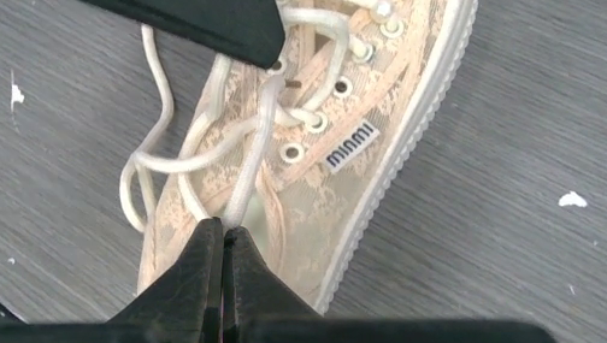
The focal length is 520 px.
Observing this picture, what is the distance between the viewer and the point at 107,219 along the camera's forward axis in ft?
0.84

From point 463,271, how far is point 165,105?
160mm

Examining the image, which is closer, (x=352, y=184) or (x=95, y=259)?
(x=352, y=184)

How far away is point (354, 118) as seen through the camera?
0.20m

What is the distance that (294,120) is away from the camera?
193mm

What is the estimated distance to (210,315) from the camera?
8.2 centimetres

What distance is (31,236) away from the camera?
0.855 ft

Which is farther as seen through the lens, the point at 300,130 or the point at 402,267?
the point at 402,267

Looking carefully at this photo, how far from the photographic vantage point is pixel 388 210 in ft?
0.80

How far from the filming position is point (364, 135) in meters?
0.20

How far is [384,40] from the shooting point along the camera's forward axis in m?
0.20

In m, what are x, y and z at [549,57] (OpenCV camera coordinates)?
(0.107, -0.050, 0.244)

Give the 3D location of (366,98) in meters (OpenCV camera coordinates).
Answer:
(0.023, -0.027, 0.199)

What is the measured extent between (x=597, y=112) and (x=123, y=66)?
0.732 ft

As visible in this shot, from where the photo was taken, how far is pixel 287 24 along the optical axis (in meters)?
0.20

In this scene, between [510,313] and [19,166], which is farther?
[19,166]

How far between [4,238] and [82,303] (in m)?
0.06

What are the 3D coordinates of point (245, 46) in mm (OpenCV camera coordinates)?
(-17, -37, 152)

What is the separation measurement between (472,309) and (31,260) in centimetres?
21.8

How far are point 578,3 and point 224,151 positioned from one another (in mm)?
173

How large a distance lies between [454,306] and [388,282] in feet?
0.10

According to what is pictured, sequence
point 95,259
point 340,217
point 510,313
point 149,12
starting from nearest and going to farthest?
point 149,12
point 340,217
point 510,313
point 95,259

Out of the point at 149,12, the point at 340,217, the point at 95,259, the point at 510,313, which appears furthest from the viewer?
the point at 95,259
